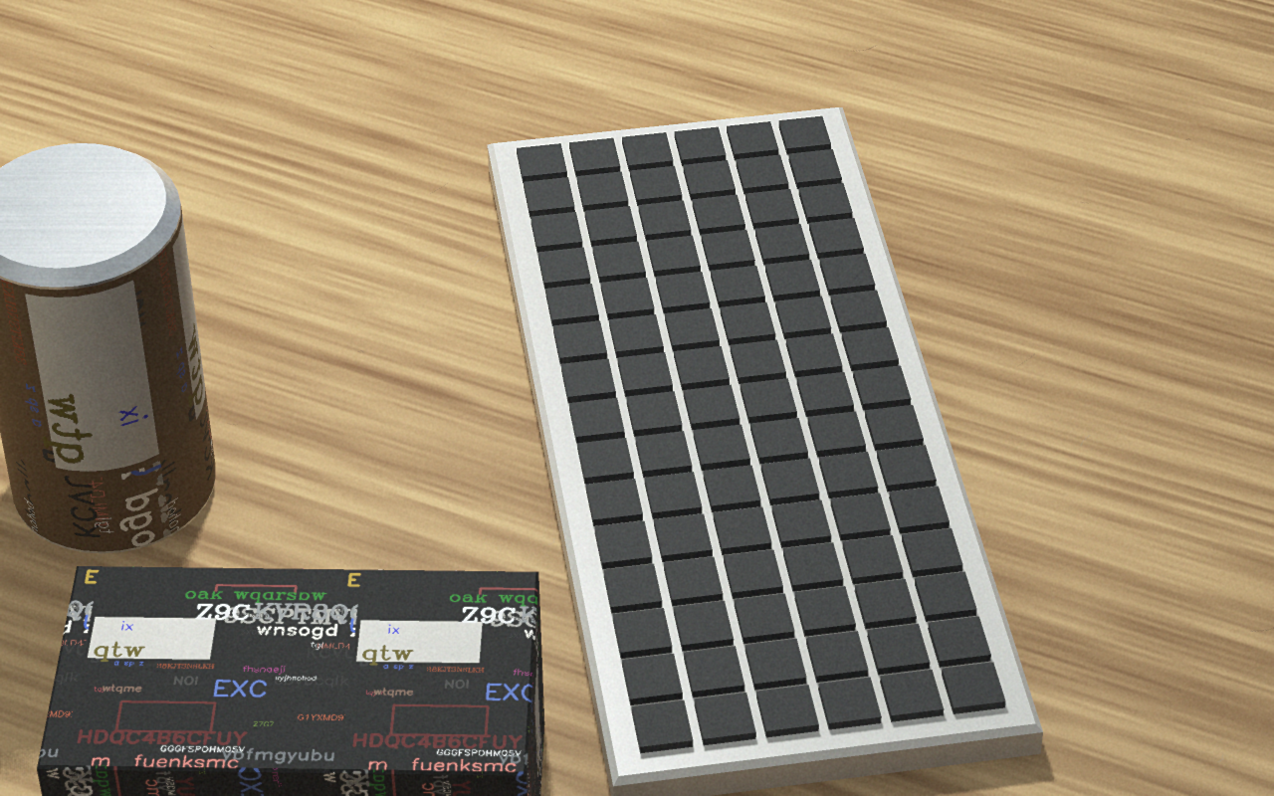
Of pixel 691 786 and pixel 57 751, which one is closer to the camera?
pixel 57 751

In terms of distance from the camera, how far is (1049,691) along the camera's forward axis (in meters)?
1.029

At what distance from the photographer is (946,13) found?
4.186ft

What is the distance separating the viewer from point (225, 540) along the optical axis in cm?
107.7

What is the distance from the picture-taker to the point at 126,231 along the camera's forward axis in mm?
1001

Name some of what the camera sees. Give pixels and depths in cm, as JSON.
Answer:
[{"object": "can", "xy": [100, 351], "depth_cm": 100.9}]

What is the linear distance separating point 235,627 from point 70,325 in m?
0.111

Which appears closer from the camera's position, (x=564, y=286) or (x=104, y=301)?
(x=104, y=301)

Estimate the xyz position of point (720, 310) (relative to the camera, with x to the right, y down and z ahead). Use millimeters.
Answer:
(28, -29, 1134)

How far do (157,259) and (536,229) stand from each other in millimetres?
193

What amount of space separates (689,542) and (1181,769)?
0.551 ft

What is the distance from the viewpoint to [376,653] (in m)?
0.949

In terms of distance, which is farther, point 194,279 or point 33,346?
point 194,279

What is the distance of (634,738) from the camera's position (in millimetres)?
998

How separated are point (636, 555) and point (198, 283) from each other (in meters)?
0.213

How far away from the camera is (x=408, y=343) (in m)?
1.144

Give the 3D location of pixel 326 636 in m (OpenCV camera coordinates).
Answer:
(-0.088, 0.068, 0.954)

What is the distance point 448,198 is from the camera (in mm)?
1199
